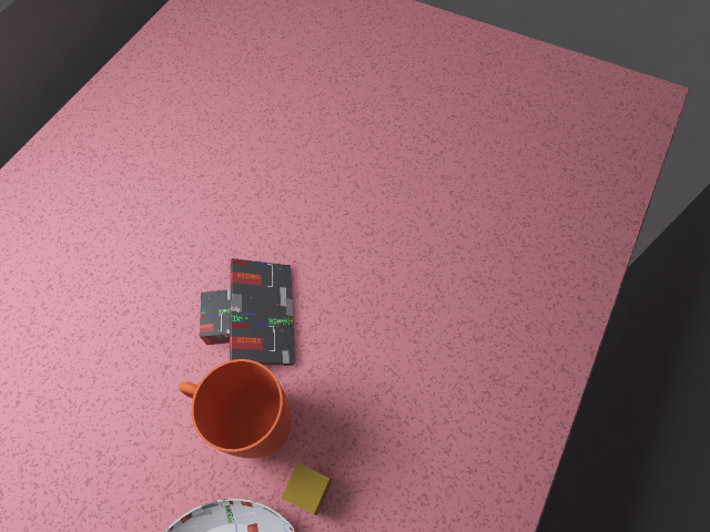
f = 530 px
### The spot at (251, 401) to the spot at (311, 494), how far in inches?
Roughly 5.0 in

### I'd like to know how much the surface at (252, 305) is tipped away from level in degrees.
Roughly 27 deg

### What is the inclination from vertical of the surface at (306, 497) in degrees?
Roughly 90 deg

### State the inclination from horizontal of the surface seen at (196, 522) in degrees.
Roughly 41 deg

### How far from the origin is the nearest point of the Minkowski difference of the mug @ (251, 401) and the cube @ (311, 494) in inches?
Roughly 1.0 in

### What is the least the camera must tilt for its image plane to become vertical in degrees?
Roughly 64 deg

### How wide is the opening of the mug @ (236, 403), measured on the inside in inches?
Roughly 3.2 in

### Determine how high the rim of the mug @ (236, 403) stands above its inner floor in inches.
Roughly 3.9 in

